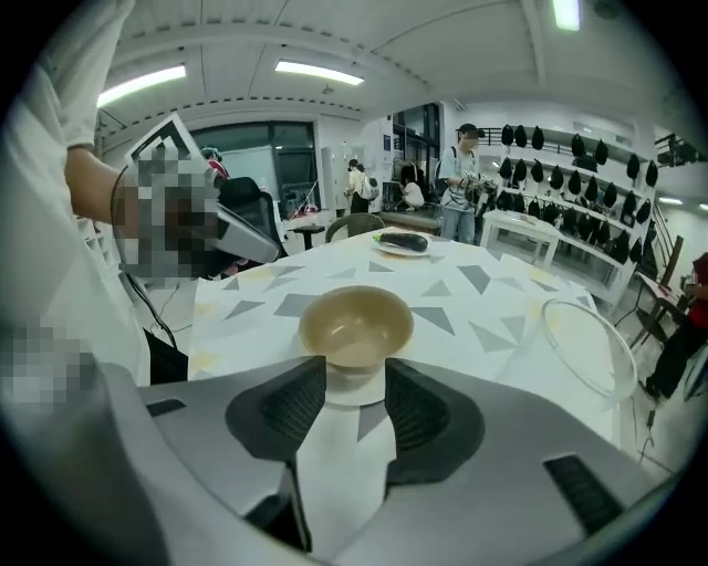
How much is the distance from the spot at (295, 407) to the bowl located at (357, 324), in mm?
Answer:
149
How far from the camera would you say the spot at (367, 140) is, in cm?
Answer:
361.9
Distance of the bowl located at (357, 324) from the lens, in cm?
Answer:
21.3
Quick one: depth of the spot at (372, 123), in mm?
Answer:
3481
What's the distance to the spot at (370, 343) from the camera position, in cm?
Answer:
19.2
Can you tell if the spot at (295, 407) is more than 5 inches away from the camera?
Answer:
No
